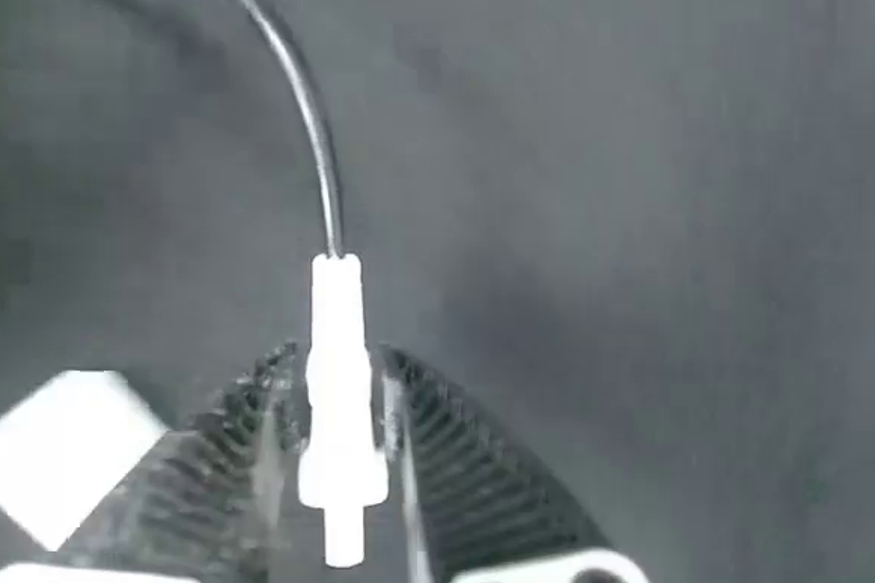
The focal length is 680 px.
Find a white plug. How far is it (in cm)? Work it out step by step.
Location: (344, 478)
Opposite edges: (343, 258), (343, 567)
Span in the image = 567 - 258 = 309 px
Actual span ≈ 5.5 cm
Depth = focal length · actual span / span in the image = 680 · 5.5 / 309 = 12.1 cm
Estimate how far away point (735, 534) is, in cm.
19.1
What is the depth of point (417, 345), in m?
0.17
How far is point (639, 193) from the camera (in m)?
0.17
